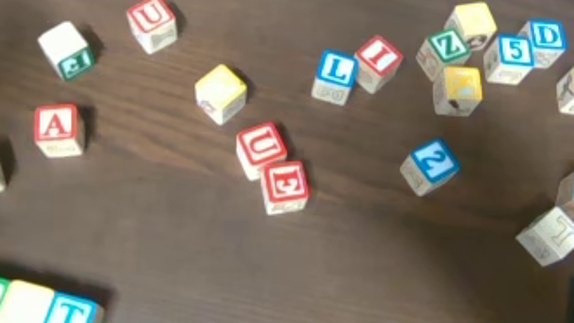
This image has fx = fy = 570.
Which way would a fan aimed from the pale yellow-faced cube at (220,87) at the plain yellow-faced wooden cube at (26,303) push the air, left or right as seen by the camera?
left
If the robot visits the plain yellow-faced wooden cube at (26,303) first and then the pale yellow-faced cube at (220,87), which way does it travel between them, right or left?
right
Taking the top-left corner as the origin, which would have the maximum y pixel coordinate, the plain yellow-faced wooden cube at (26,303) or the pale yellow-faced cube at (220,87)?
the plain yellow-faced wooden cube
